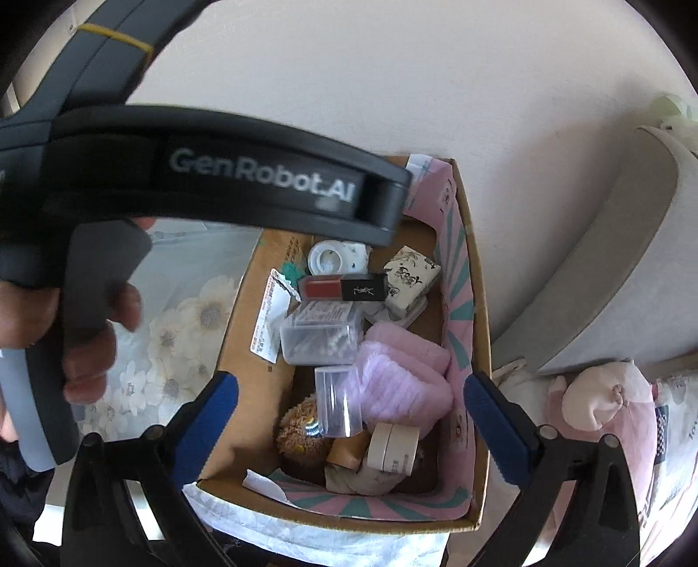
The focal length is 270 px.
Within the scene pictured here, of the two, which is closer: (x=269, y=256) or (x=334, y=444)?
(x=334, y=444)

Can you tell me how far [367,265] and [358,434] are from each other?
0.154 meters

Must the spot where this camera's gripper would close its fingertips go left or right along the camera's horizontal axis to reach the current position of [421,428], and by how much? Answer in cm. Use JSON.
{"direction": "right", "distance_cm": 4.6}

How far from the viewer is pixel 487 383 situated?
0.284ft

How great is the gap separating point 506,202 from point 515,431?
28.8 centimetres

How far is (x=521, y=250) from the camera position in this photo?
0.318 metres

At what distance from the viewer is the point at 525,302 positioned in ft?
1.327

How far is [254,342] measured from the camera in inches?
7.00

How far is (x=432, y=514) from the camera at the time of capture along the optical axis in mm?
102

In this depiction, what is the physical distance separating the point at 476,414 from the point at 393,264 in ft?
0.558

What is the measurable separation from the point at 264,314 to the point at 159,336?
21.8cm

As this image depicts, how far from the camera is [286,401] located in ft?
0.681

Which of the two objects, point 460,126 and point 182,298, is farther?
point 182,298

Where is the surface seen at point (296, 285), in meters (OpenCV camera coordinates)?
(-0.046, -0.006, 0.236)

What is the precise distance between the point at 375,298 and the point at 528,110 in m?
0.247

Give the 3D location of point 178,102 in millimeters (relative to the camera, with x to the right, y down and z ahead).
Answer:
(-173, -194, 175)

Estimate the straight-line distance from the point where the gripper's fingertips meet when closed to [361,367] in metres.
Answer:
0.042

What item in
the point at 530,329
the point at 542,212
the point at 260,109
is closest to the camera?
the point at 260,109

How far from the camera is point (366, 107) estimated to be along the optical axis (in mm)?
208

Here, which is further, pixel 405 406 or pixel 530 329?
pixel 530 329

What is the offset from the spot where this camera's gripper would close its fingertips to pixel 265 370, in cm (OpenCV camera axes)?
(-6.3, 2.2, 5.7)

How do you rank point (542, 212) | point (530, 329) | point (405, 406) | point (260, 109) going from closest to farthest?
1. point (405, 406)
2. point (260, 109)
3. point (542, 212)
4. point (530, 329)

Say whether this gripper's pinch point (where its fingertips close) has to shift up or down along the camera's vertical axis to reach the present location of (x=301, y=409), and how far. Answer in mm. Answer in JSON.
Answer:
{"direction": "down", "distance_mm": 48}

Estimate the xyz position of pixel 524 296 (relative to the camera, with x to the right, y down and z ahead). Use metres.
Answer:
(0.310, 0.007, 0.394)

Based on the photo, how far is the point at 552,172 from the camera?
0.217 m

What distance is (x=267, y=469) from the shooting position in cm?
16.8

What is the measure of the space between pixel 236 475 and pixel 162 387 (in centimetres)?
19.8
